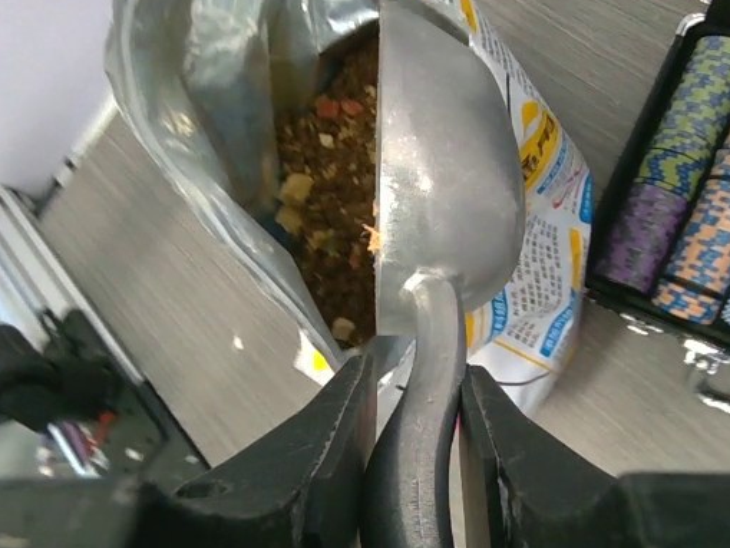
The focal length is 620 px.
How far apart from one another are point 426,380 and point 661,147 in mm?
341

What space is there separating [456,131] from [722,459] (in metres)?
0.349

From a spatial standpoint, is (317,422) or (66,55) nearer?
(317,422)

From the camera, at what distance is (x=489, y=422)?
99 millimetres

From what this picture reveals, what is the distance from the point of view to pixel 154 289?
0.658 meters

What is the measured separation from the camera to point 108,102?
31.27 inches

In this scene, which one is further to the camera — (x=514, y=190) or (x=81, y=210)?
(x=81, y=210)

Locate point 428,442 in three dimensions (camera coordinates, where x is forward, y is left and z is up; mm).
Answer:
(113, -12, -31)

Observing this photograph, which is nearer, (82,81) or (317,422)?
(317,422)

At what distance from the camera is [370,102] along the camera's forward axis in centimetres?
40.0

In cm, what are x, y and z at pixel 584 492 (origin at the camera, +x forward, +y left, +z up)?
(6.9, -2.6, -2.5)

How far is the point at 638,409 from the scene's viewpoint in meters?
0.413

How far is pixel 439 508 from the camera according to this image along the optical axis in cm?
10.3

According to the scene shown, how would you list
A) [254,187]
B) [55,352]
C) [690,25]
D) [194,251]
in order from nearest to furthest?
[254,187], [690,25], [194,251], [55,352]

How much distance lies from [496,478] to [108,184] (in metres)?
0.717

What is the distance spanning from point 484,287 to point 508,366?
16.3 centimetres

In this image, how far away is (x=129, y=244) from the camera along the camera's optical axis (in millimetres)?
686

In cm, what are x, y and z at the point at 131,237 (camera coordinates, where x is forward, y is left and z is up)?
(68.7, 24.6, 3.8)

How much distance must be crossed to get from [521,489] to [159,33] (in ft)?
0.890

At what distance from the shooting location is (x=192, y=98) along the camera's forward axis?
1.018ft

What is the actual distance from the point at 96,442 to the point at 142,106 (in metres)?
0.488

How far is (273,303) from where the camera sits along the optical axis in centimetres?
58.1

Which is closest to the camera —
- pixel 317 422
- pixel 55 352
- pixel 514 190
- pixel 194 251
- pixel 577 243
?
pixel 317 422
